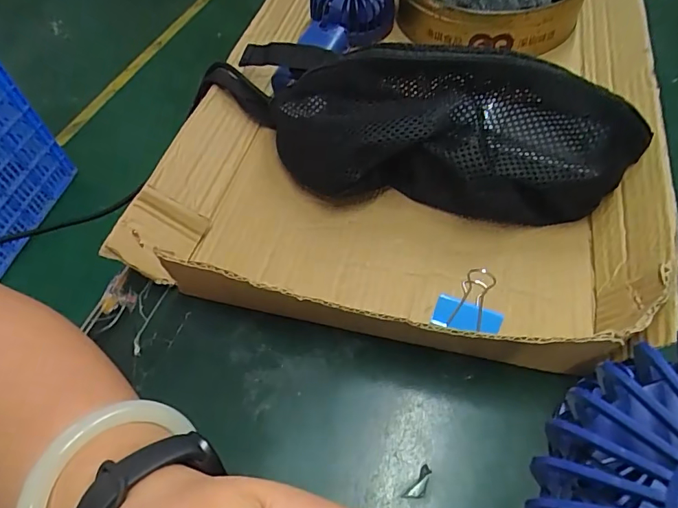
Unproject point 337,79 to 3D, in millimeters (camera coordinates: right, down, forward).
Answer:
(-1, -129, 337)

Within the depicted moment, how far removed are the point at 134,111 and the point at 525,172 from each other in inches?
55.25

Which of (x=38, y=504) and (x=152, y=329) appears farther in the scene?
(x=152, y=329)

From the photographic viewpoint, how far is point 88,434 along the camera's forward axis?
0.190m

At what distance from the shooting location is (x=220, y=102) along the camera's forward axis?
0.405 meters

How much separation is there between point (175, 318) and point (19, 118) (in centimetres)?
113.3

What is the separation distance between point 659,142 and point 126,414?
377mm

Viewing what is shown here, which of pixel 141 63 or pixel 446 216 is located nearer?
pixel 446 216

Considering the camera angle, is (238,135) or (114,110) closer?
(238,135)

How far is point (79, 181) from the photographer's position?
134.4 cm

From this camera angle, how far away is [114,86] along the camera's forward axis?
4.828 ft

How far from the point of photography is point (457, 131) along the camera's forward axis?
1.040ft

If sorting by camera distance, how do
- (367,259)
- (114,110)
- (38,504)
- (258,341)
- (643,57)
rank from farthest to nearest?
(114,110) > (643,57) > (367,259) > (258,341) > (38,504)

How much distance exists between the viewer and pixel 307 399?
0.928 ft

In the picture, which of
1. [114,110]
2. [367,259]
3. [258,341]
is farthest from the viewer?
[114,110]

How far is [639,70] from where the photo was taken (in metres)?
0.386

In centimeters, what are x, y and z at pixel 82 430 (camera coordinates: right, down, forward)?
(-10.6, 7.3, 18.9)

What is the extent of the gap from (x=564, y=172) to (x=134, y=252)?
0.964ft

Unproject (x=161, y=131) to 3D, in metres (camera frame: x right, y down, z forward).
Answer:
(-0.548, -0.379, 1.418)

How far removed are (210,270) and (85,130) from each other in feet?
4.538

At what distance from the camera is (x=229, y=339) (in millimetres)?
308

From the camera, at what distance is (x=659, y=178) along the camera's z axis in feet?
1.022

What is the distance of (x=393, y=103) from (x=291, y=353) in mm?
194
